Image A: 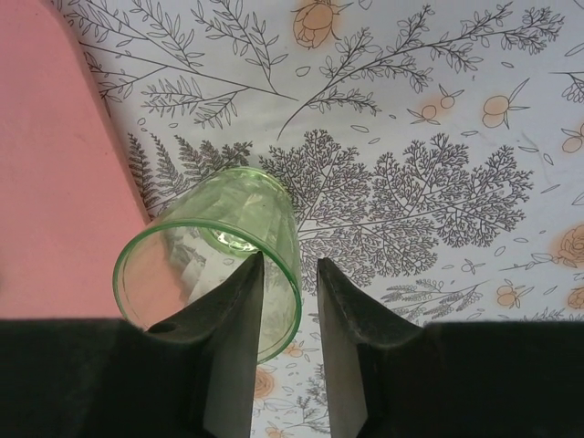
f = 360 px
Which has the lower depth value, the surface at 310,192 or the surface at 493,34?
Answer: The surface at 493,34.
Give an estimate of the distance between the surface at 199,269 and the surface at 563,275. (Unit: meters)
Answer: 0.219 m.
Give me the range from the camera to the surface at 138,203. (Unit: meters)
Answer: 0.202 m.
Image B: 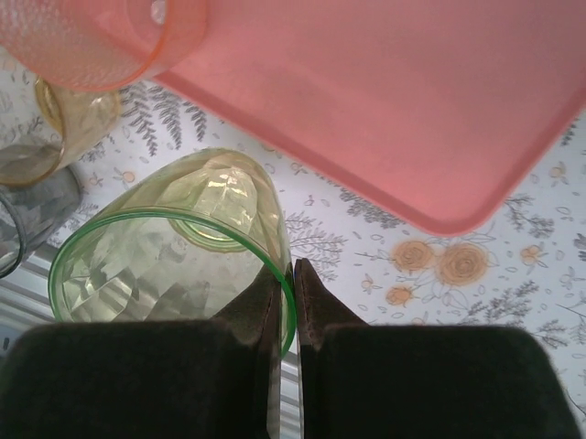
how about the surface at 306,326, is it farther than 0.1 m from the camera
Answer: No.
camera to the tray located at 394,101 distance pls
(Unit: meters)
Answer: 0.235 m.
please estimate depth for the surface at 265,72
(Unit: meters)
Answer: 0.231 m.
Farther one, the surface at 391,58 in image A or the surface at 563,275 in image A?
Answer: The surface at 563,275 in image A.
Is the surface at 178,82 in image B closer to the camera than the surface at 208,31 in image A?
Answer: No.
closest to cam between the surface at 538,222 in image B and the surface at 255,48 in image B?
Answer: The surface at 255,48 in image B.
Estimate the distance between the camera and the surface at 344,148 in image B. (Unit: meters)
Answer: 0.249 m.
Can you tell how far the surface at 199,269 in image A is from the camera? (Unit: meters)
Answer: 0.228 m.
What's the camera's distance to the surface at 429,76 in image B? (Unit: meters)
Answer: 0.228 m.
